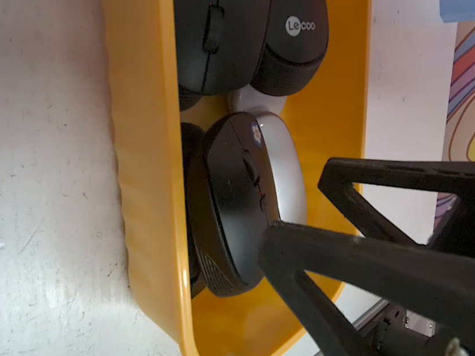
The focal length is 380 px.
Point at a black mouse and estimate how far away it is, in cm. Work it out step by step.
Pixel: (229, 177)
Opposite edges: (217, 122), (248, 290)
Size in the image = sqrt((248 - 217)^2 + (290 - 122)^2) = 171 px
True size ≈ 8.4 cm
Distance from the camera = focal length * true size / size in the image = 380 * 8.4 / 171 = 18.7 cm
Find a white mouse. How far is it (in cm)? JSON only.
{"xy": [275, 132], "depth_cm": 23.6}
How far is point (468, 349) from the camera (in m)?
0.100
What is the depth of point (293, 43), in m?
0.199
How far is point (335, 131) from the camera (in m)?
0.271
